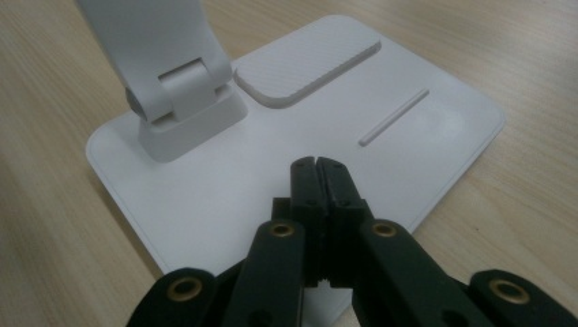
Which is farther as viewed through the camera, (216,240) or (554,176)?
(554,176)

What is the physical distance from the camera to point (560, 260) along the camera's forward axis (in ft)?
0.388

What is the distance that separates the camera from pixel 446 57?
201 mm

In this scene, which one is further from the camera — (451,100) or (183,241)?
(451,100)

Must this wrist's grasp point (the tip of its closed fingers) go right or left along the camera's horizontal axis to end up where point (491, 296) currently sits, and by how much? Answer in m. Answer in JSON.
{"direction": "right", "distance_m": 0.027}

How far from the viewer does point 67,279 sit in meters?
0.108

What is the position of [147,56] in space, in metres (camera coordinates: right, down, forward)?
(-0.048, -0.037, 0.101)

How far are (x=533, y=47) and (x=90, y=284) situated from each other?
0.300 meters

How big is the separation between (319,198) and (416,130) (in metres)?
0.084

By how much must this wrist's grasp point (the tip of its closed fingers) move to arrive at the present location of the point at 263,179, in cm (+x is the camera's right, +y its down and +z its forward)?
(-1.9, 0.0, 0.8)

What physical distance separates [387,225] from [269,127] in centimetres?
7.9

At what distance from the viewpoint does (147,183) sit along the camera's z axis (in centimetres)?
11.6

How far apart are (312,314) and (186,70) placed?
0.307 ft

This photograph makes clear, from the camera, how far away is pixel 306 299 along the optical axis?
0.084 meters

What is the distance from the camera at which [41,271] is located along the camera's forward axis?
0.360ft

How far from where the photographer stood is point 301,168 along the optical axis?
92 mm

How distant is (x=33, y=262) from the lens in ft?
0.366

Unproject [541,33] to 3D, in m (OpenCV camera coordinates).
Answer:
(0.193, -0.099, 0.224)

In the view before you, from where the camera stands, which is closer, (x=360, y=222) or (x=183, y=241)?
(x=360, y=222)

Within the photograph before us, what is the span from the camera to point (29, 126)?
5.99 inches

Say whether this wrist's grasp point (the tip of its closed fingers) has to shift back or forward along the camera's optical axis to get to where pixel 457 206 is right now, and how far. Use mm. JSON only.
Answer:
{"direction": "forward", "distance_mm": 19}

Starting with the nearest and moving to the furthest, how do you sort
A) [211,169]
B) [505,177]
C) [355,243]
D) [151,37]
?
[355,243] → [151,37] → [211,169] → [505,177]

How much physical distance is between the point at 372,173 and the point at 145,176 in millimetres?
93

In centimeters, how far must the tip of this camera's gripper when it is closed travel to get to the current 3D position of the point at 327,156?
2.0

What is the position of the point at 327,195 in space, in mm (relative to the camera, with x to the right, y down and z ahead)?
(11, 9, 82)

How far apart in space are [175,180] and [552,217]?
0.163 meters

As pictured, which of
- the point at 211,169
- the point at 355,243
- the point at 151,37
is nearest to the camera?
the point at 355,243
